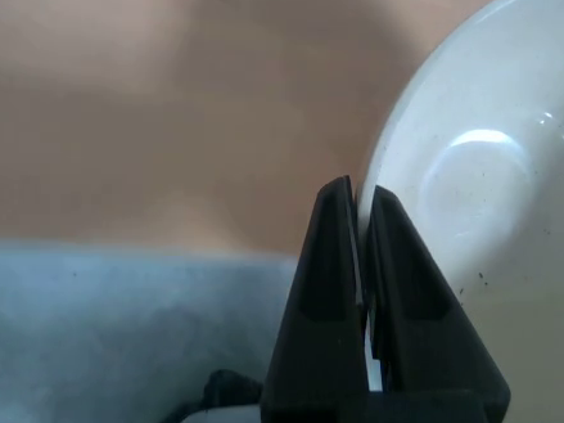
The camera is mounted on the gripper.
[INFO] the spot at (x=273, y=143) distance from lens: 18 centimeters
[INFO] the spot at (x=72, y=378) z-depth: 83 centimeters
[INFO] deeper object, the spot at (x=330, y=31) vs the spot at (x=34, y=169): the spot at (x=330, y=31)
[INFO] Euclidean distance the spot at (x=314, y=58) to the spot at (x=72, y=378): 85 centimeters
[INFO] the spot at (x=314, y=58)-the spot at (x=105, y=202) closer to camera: the spot at (x=105, y=202)
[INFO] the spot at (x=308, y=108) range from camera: 19 centimeters
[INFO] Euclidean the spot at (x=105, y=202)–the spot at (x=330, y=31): 13 centimeters
